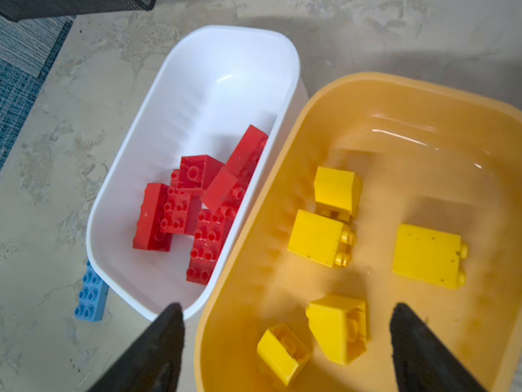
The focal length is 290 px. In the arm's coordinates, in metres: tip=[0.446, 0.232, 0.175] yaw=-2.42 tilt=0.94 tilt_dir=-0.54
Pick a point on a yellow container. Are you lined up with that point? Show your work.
Yellow container: pixel (460, 168)
Where the gripper would land if lowered vertically: (354, 308)
Error right in the image ≈ 0.088 m
Error up in the image ≈ 0.091 m
Image right, in the arm's axes = (cos(yaw), sin(yaw)) = (cos(-2.42), sin(-2.42)) = (-0.751, -0.661)
Image up, in the arm's axes = (-sin(yaw), cos(yaw)) = (0.661, -0.751)
Move = error right × image right + error up × image up = 0.088 × (-0.751, -0.661) + 0.091 × (0.661, -0.751) = (-0.006, -0.127) m
New position = tip + move = (0.446, 0.232) + (-0.006, -0.127) = (0.440, 0.105) m
Length of the move = √((-0.006)² + (-0.127)²) = 0.127 m
Lined up (within 0.02 m)? 0.127 ≥ 0.02, so no
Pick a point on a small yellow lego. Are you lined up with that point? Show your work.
Small yellow lego: pixel (322, 239)
Where the gripper would land if lowered vertically: (354, 308)
Error right in the image ≈ -0.018 m
Error up in the image ≈ 0.044 m
Image right, in the arm's axes = (cos(yaw), sin(yaw)) = (cos(-2.42), sin(-2.42)) = (-0.751, -0.661)
Image up, in the arm's axes = (-sin(yaw), cos(yaw)) = (0.661, -0.751)
Move = error right × image right + error up × image up = -0.018 × (-0.751, -0.661) + 0.044 × (0.661, -0.751) = (0.043, -0.021) m
New position = tip + move = (0.446, 0.232) + (0.043, -0.021) = (0.489, 0.211) m
Length of the move = √(0.043² + (-0.021)²) = 0.048 m
Lined up (within 0.02 m)? 0.048 ≥ 0.02, so no
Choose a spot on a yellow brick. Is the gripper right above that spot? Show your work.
Yellow brick: pixel (285, 352)
Where the gripper would land if lowered vertically: (354, 308)
Error right in the image ≈ -0.052 m
Error up in the image ≈ -0.027 m
Image right, in the arm's axes = (cos(yaw), sin(yaw)) = (cos(-2.42), sin(-2.42)) = (-0.751, -0.661)
Image up, in the arm's axes = (-sin(yaw), cos(yaw)) = (0.661, -0.751)
Move = error right × image right + error up × image up = -0.052 × (-0.751, -0.661) + (-0.027) × (0.661, -0.751) = (0.021, 0.055) m
New position = tip + move = (0.446, 0.232) + (0.021, 0.055) = (0.467, 0.287) m
Length of the move = √(0.021² + 0.055²) = 0.059 m
Lined up (within 0.02 m)? 0.059 ≥ 0.02, so no
